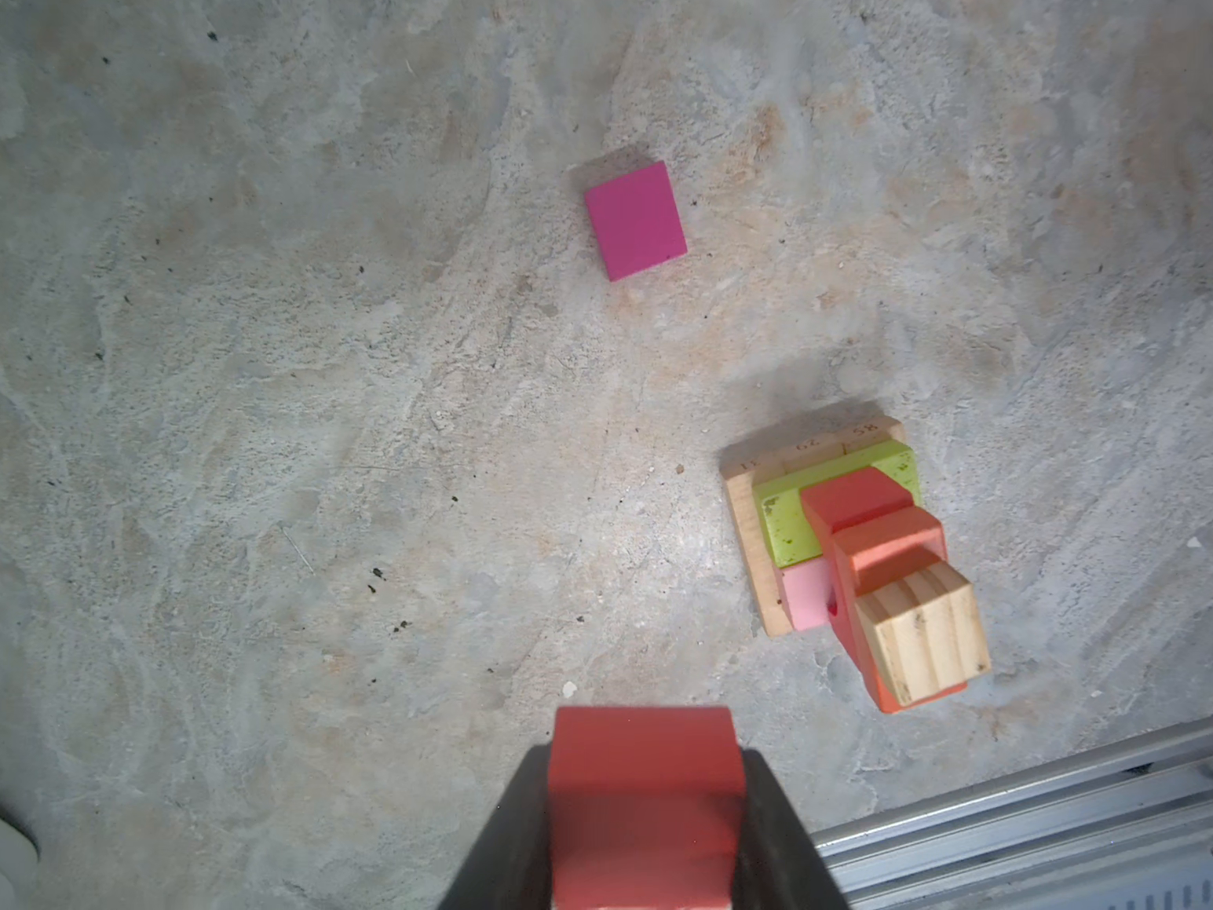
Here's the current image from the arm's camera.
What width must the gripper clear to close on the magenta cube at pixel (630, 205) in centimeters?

3.0 centimeters.

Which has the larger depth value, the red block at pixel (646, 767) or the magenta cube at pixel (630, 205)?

The magenta cube.

